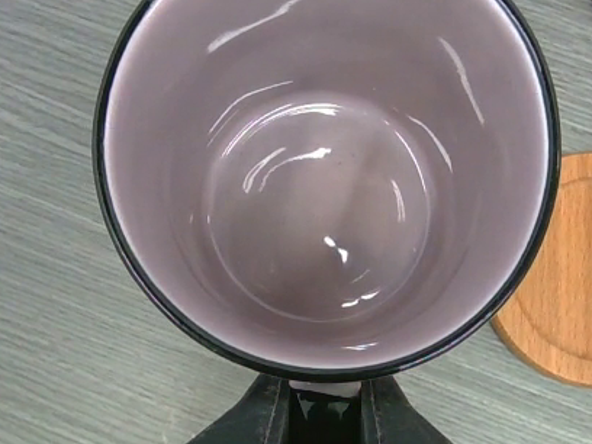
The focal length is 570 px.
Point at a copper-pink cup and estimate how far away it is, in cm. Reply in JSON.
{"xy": [327, 131], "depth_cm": 14.0}
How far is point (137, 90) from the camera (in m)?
0.11
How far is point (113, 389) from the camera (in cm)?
21.6
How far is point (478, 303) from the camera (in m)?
0.10
